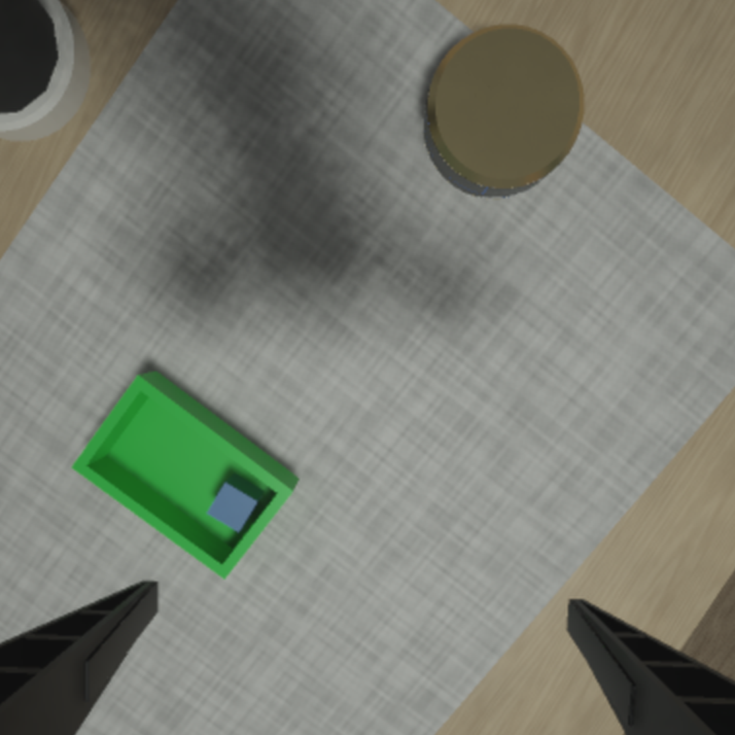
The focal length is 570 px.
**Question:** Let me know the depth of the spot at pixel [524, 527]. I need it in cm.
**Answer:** 36.5

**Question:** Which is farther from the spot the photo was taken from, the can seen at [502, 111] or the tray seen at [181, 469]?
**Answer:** tray

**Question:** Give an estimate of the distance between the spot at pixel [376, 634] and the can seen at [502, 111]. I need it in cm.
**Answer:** 32.6

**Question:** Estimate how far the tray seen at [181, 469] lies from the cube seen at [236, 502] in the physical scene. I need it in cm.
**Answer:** 4.8

